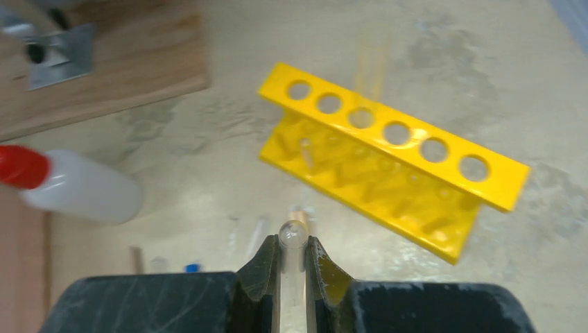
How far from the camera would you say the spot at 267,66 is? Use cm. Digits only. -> 40.1
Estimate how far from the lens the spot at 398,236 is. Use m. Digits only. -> 0.306
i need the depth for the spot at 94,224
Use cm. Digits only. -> 36.4
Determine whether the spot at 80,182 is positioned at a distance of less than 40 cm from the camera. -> yep
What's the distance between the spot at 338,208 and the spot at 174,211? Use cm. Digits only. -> 19.2
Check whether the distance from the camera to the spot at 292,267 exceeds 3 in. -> yep
